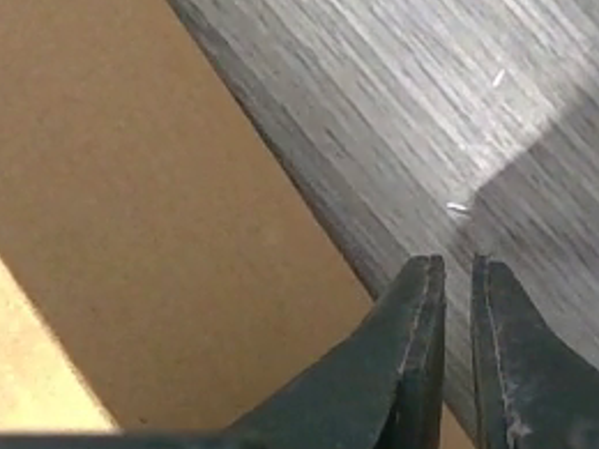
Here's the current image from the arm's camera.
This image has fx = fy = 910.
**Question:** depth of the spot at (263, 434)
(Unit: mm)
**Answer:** 82 mm

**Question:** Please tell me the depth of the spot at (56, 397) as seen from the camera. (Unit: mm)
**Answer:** 123 mm

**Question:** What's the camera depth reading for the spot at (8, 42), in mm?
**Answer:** 134 mm

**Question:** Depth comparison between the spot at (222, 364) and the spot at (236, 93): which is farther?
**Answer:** the spot at (236, 93)

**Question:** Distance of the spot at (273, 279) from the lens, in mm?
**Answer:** 156 mm

